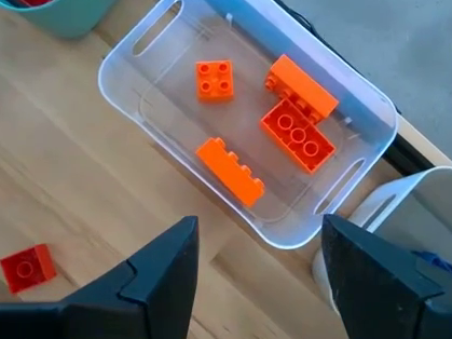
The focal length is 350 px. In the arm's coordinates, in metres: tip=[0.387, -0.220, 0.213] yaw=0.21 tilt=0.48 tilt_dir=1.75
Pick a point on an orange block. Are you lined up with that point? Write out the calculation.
Orange block: at (247, 186)
Where the gripper would land: (239, 217)
Offset right in the image ≈ 0.005 m
Offset up in the image ≈ 0.027 m
Image right, in the arm's axes = (cos(yaw), sin(yaw)) = (cos(0.21), sin(0.21)) = (0.978, 0.208)
Image up, in the arm's axes = (-sin(yaw), cos(yaw)) = (-0.208, 0.978)
Move = offset right * image right + offset up * image up = 0.005 * (0.978, 0.208) + 0.027 * (-0.208, 0.978) = (-0.001, 0.027) m
New position = tip + move = (0.387, -0.220) + (-0.001, 0.027) = (0.386, -0.193) m
Distance to move = sqrt((-0.001)^2 + 0.027^2) = 0.027 m
Lined up (within 0.02 m)? 0.027 >= 0.02, so no
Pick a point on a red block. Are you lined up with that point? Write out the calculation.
Red block: at (28, 265)
Where the gripper would land: (239, 217)
Offset right in the image ≈ -0.180 m
Offset up in the image ≈ -0.040 m
Image right, in the arm's axes = (cos(yaw), sin(yaw)) = (cos(0.21), sin(0.21)) = (0.978, 0.208)
Image up, in the arm's axes = (-sin(yaw), cos(yaw)) = (-0.208, 0.978)
Move = offset right * image right + offset up * image up = -0.180 * (0.978, 0.208) + (-0.040) * (-0.208, 0.978) = (-0.168, -0.077) m
New position = tip + move = (0.387, -0.220) + (-0.168, -0.077) = (0.219, -0.297) m
Distance to move = sqrt((-0.168)^2 + (-0.077)^2) = 0.185 m
Lined up (within 0.02 m)? 0.185 >= 0.02, so no
